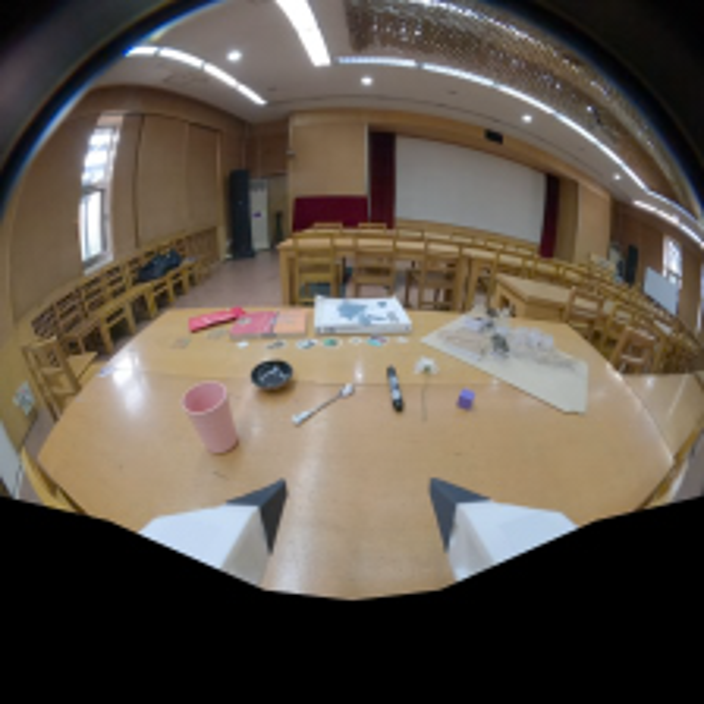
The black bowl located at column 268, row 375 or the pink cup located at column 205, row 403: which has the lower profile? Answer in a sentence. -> The one that's less tall is the black bowl.
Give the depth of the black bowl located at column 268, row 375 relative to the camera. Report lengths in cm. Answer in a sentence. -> The range from the camera to the black bowl located at column 268, row 375 is 59 centimetres.
